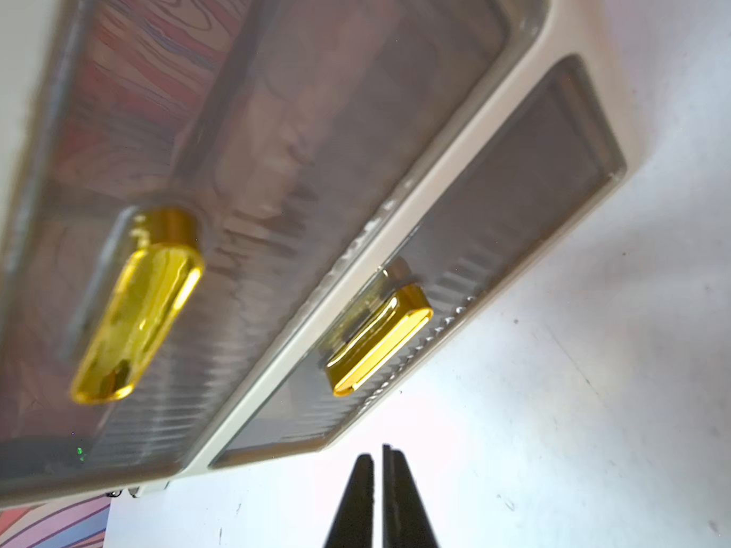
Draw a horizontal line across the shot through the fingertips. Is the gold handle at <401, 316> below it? no
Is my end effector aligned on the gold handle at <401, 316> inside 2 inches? yes
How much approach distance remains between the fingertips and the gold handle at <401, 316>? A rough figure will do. 4 centimetres
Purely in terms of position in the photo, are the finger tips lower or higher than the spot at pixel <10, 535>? higher
